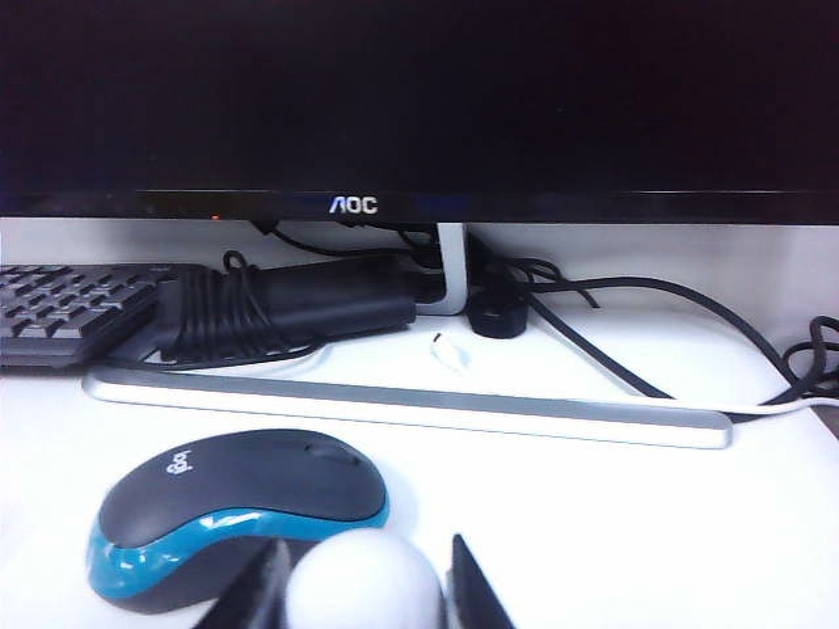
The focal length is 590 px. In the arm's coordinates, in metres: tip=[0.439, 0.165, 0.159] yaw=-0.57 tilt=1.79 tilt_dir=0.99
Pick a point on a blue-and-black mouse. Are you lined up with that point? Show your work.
Blue-and-black mouse: at (237, 513)
Where the gripper would land if lowered straight down: (372, 554)
Gap right in the picture ≈ -0.050 m
Gap up in the picture ≈ 0.071 m
Picture right, in the arm's axes = (cos(yaw), sin(yaw)) = (cos(-0.57), sin(-0.57)) = (0.842, -0.540)
Picture up, in the arm's axes = (-sin(yaw), cos(yaw)) = (0.540, 0.842)
Move = gap right · picture right + gap up · picture up = -0.050 · (0.842, -0.540) + 0.071 · (0.540, 0.842) = (-0.004, 0.087) m
Target = tip + move = (0.439, 0.165) + (-0.004, 0.087) = (0.435, 0.252) m
Distance to move = √((-0.004)² + 0.087²) = 0.087 m
Lined up (within 0.02 m)? 0.087 ≥ 0.02, so no
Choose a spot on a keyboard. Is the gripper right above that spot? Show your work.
Keyboard: at (66, 308)
Where the gripper would land if lowered straight down: (372, 554)
Gap right in the picture ≈ -0.202 m
Gap up in the picture ≈ 0.240 m
Picture right, in the arm's axes = (cos(yaw), sin(yaw)) = (cos(-0.57), sin(-0.57)) = (0.842, -0.540)
Picture up, in the arm's axes = (-sin(yaw), cos(yaw)) = (0.540, 0.842)
Move = gap right · picture right + gap up · picture up = -0.202 · (0.842, -0.540) + 0.240 · (0.540, 0.842) = (-0.040, 0.311) m
Target = tip + move = (0.439, 0.165) + (-0.040, 0.311) = (0.399, 0.476) m
Distance to move = √((-0.040)² + 0.311²) = 0.314 m
Lined up (within 0.02 m)? 0.314 ≥ 0.02, so no
